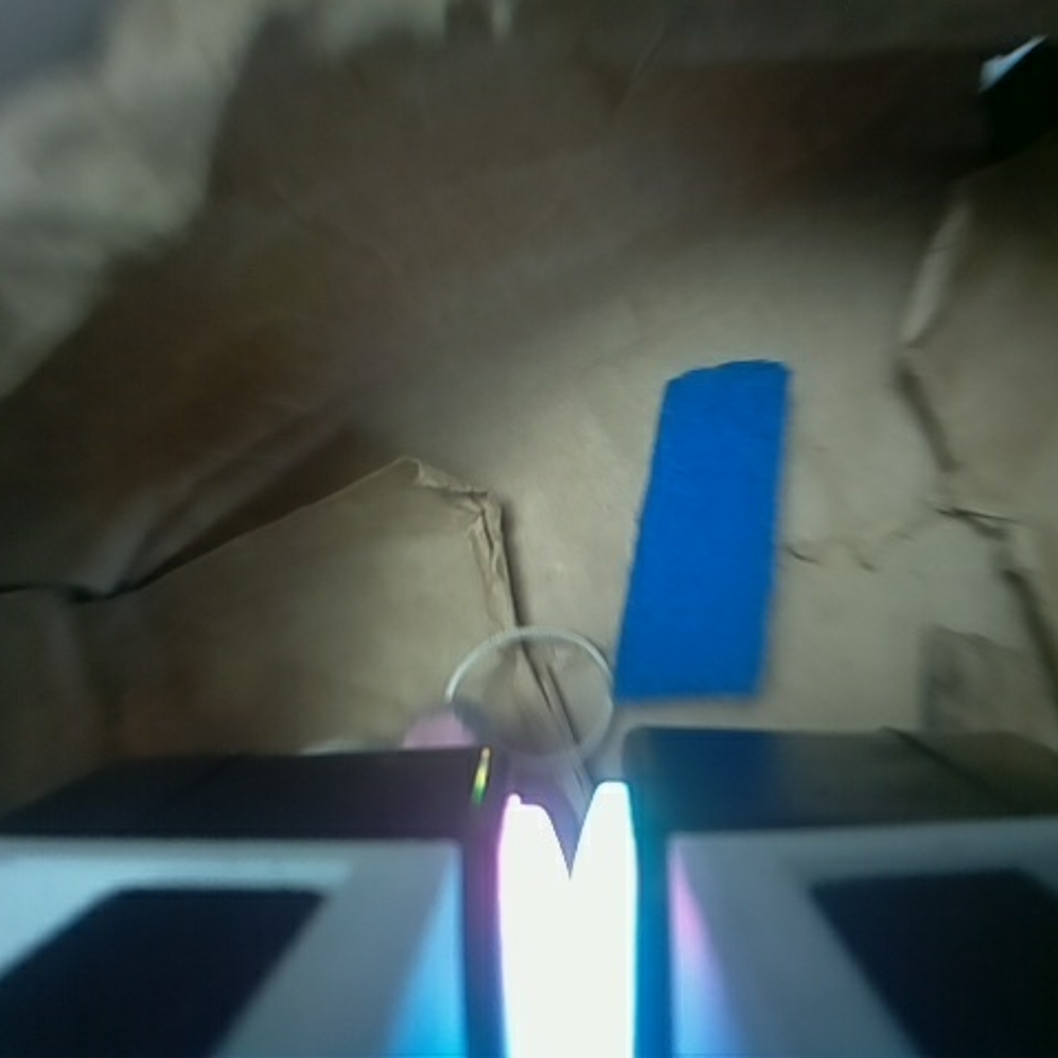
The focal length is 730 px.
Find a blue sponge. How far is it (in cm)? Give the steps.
Pixel: (706, 530)
Endpoints: (685, 697), (730, 365)
Size in the image = √((730 - 685)² + (697 - 365)²) = 335 px
Actual size ≈ 7.5 cm
Distance = focal length × actual size / size in the image = 730 × 7.5 / 335 = 16.3 cm
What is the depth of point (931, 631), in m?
0.15
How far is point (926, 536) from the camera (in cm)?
15.5
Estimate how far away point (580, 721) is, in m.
0.16
